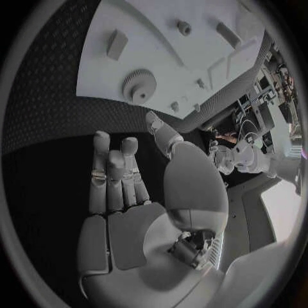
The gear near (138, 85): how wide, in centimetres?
My estimate is 5.3cm.
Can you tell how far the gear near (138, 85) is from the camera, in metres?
Depth: 0.115m.
